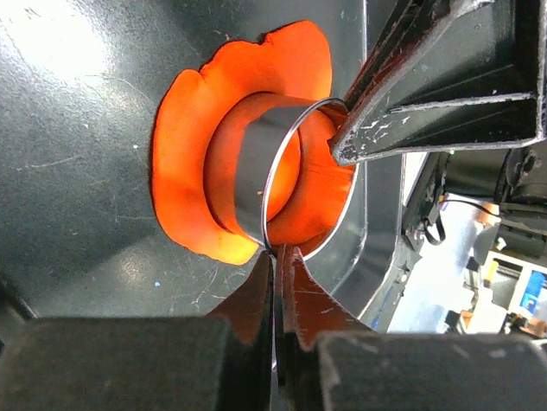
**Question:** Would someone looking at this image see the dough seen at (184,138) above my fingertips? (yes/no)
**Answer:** Yes.

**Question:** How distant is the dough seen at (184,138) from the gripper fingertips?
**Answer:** 5.8 cm.

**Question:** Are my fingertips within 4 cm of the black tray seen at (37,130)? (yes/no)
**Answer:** No.

